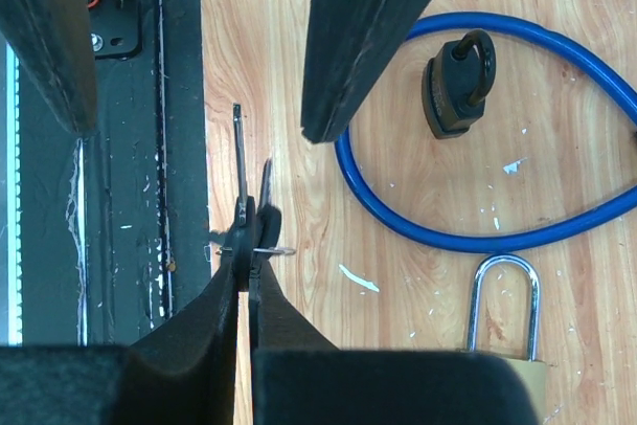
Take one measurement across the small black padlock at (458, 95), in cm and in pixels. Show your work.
Real size ≈ 6.4 cm
Edges: (458, 41), (458, 135)
Apparent size = 135 - 41 = 94 px
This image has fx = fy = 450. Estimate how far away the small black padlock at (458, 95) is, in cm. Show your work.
Distance = focal length * real size / apparent size = 450 * 6.4 / 94 = 30.6 cm
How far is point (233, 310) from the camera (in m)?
0.10
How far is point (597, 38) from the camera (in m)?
0.32
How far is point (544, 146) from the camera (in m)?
0.32
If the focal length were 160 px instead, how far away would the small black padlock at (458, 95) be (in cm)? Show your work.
Distance = focal length * real size / apparent size = 160 * 6.4 / 94 = 10.9 cm
